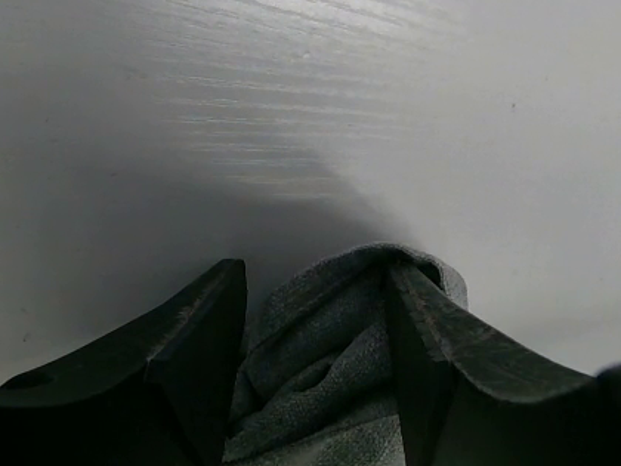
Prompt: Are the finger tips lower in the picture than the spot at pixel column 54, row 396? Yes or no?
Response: no

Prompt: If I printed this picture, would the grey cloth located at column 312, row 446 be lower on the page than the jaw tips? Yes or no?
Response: yes

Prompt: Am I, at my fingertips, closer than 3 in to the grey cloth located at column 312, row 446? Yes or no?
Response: yes

